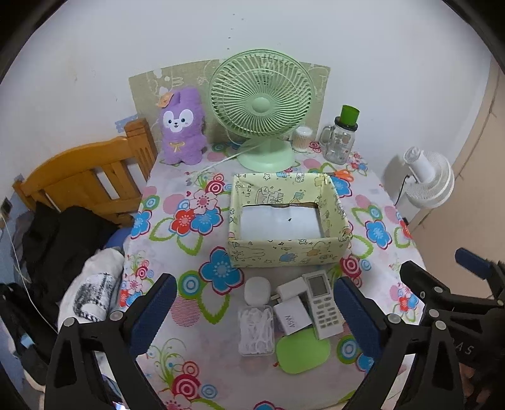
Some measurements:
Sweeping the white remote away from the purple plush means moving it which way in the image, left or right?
right
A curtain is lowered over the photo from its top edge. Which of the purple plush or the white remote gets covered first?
the purple plush
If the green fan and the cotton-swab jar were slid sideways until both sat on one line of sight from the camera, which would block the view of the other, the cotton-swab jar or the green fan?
the green fan
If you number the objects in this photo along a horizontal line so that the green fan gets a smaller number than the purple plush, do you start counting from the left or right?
right
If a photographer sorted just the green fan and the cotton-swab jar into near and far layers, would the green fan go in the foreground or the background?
the foreground
